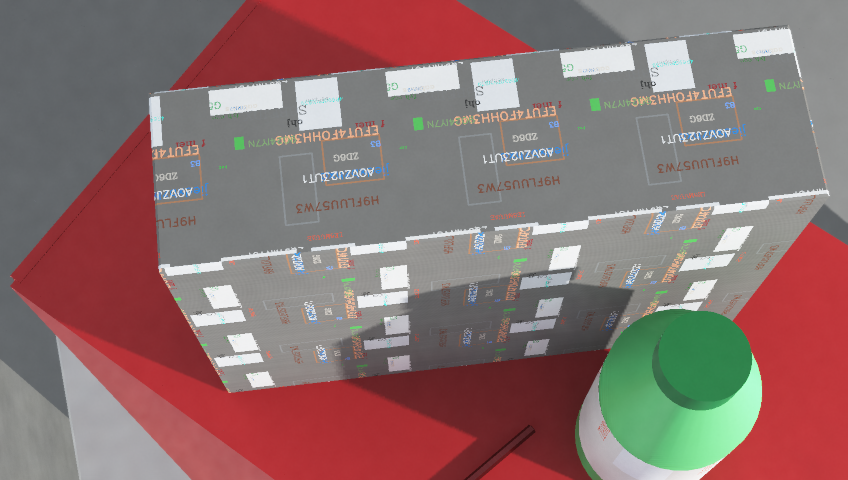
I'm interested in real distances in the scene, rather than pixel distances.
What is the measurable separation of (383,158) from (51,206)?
4.767 ft

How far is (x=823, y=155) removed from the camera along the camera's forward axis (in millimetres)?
1822

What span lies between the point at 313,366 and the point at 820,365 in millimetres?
212

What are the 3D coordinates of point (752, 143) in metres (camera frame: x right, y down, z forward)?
(0.103, -0.030, 0.425)

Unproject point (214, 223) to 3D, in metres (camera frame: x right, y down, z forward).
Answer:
(-0.064, -0.005, 0.415)

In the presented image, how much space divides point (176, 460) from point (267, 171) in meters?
0.556

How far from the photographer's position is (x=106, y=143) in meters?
1.825

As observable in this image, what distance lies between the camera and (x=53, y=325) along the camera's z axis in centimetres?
60.9

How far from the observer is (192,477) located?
39.27 inches

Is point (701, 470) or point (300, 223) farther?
point (701, 470)

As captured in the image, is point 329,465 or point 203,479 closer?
point 329,465

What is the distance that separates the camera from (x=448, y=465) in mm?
553

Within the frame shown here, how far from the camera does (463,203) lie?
41.8 centimetres

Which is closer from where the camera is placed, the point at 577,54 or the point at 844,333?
the point at 577,54

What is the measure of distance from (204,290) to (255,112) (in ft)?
0.194

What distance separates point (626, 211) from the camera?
1.369 ft

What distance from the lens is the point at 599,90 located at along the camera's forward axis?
43.1 centimetres
